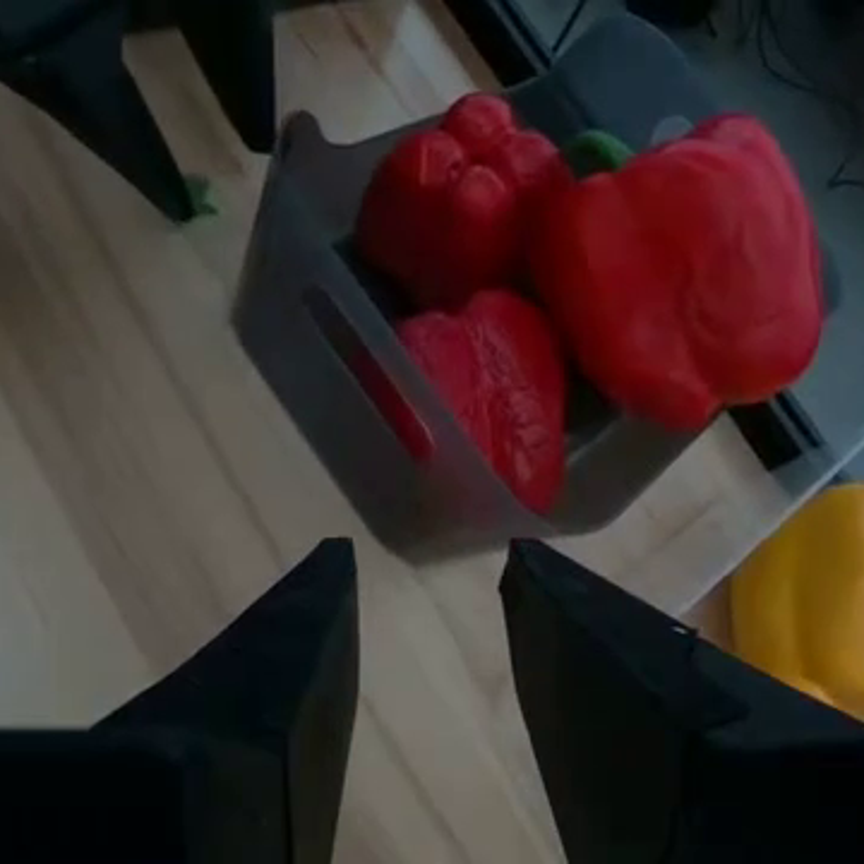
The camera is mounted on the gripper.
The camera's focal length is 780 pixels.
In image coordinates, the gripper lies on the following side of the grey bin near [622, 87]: left.
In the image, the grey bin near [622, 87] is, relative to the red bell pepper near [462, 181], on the right.
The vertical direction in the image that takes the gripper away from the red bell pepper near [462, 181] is down.
